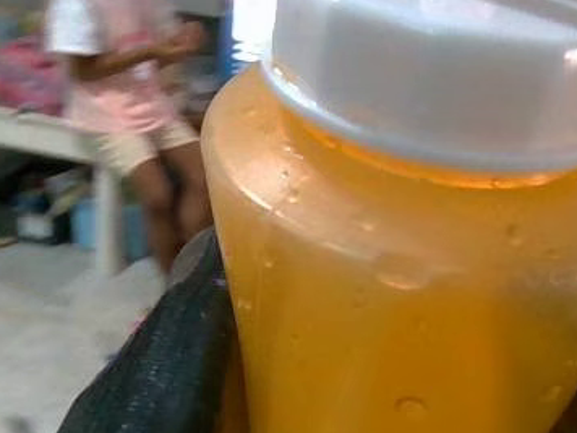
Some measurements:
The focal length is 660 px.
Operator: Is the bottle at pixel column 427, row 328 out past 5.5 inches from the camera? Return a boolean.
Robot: False
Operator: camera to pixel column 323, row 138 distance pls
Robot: ~2.3 inches
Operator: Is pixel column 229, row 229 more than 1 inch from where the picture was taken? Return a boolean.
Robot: True
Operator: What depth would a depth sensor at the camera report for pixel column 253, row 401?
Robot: ~2.8 inches
